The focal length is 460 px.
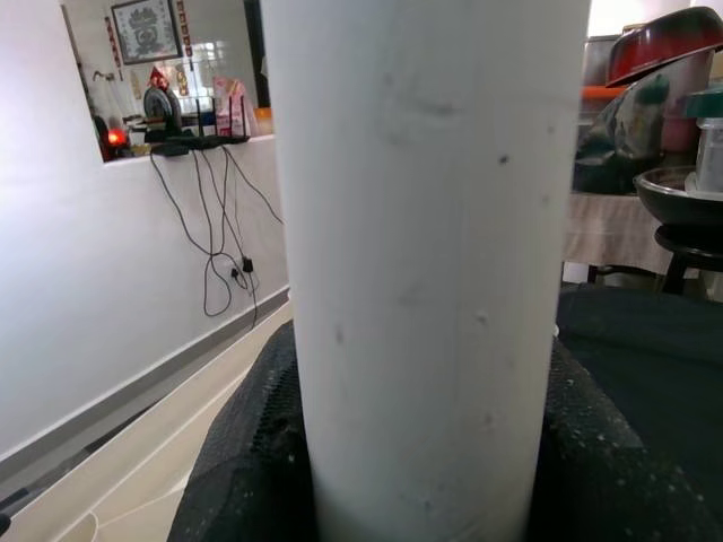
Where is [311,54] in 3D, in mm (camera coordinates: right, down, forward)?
(-5, -24, 53)

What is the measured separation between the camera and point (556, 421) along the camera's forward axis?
0.206 feet

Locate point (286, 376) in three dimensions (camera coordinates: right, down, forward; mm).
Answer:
(-11, 17, 70)

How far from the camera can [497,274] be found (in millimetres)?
56

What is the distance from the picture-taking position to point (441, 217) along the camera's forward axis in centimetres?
5.3

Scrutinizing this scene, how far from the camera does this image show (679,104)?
1109mm

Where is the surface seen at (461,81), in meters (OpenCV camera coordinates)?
(0.011, -0.020, 0.049)

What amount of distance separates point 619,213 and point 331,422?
4.435 feet

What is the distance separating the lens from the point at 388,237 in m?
0.055

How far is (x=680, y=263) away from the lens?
1.001 meters

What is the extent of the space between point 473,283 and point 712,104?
103.2cm

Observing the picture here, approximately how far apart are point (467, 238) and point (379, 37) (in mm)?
25

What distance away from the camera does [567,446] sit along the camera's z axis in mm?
60

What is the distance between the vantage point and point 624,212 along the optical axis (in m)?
1.189

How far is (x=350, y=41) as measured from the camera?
0.050 m

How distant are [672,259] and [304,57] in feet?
3.946

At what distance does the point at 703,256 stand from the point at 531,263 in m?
1.083
